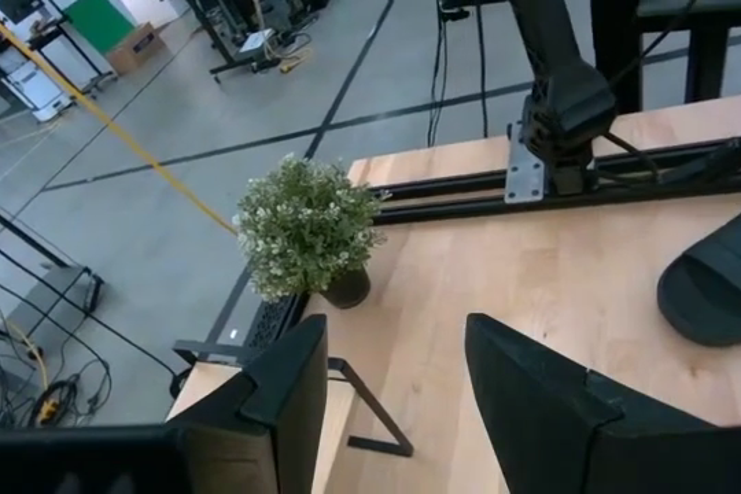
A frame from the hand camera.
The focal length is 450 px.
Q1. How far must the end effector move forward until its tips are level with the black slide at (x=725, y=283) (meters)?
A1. 0.271 meters.

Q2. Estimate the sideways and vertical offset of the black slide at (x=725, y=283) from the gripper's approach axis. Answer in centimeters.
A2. 32.6 centimeters right / 10.8 centimeters down.

